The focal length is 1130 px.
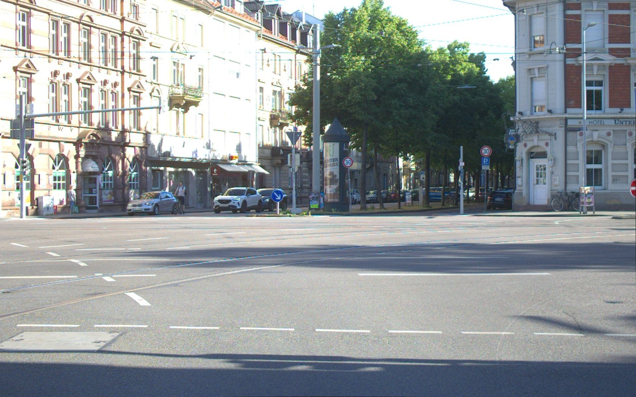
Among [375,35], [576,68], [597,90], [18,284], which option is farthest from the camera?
[375,35]

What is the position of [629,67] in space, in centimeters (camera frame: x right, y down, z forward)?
(1587, -638, 5751)

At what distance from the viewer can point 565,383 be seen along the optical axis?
8482 mm

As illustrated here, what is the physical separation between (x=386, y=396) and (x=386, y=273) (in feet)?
30.9

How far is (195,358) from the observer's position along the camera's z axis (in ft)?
30.0

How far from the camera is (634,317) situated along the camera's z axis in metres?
12.4

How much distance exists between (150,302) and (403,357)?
4433mm

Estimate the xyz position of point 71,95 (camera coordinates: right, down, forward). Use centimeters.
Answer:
(-1421, -574, 6588)

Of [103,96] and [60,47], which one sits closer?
[60,47]

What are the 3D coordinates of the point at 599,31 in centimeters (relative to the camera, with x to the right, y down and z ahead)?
(1440, -820, 5761)

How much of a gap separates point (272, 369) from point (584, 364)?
2567 mm

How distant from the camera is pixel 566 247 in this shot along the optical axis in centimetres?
2337

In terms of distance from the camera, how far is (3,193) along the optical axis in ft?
192

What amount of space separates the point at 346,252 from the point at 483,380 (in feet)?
42.9

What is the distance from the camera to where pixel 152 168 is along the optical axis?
76158mm

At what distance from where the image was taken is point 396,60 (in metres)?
69.8

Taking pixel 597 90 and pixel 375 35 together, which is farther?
pixel 375 35

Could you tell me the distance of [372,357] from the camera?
9.43 metres

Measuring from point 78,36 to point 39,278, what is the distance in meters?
52.8

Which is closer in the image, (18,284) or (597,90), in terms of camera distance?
(18,284)

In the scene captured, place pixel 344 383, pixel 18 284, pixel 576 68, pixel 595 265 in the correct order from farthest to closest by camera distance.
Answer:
pixel 576 68 → pixel 595 265 → pixel 18 284 → pixel 344 383

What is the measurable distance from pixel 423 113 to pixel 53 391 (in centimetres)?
6212

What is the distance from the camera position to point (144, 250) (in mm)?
22748
